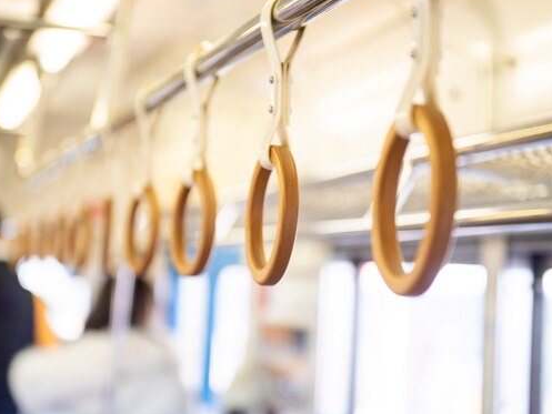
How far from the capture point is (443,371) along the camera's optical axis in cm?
266

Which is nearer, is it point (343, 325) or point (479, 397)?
point (479, 397)

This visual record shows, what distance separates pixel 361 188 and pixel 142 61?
7.85 ft

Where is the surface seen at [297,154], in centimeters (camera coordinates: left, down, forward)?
(-9, -21, 304)

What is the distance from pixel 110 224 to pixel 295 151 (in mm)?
1305

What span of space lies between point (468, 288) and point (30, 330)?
1544 millimetres

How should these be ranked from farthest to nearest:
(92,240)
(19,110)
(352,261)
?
1. (19,110)
2. (352,261)
3. (92,240)

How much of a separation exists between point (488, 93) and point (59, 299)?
4.03 m

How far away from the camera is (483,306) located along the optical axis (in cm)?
222

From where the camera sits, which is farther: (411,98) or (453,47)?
(453,47)

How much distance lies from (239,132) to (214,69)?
2162 mm

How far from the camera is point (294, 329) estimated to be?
3226 millimetres

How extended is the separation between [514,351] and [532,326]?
0.28 ft

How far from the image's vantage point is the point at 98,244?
2.02 m

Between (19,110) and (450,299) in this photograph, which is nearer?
(450,299)

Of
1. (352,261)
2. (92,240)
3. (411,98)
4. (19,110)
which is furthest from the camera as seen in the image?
(19,110)

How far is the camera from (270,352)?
3.37 meters

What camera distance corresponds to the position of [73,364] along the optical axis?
2490 mm

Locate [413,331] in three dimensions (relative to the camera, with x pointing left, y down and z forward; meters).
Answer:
(-0.52, 0.47, 2.83)

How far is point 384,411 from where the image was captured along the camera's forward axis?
2.99 meters

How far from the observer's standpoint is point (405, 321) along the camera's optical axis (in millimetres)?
2860

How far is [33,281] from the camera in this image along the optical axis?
513 cm

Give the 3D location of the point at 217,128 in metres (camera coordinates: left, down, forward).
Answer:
(0.27, -0.37, 3.45)
